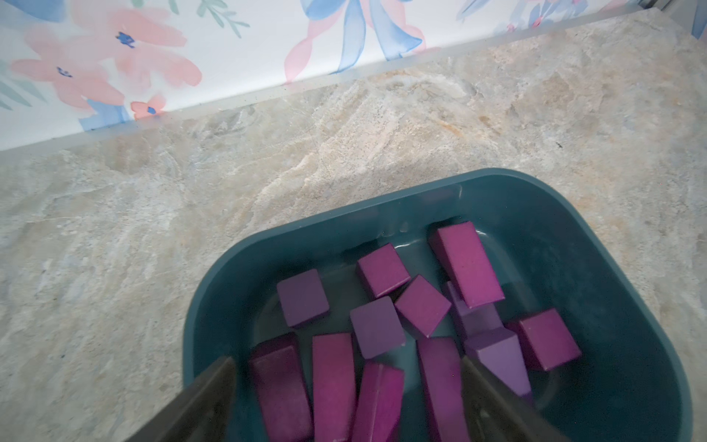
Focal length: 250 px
1. Is it a move to the right to line the TCP up with the purple brick @ (276, 369)? True or false?
False
2. Distance of the purple brick @ (276, 369) from the lens? No need to be exact.
0.16 m
3. vertical gripper-frame offset to the purple brick @ (276, 369)? No need to be exact.
Down 0.06 m
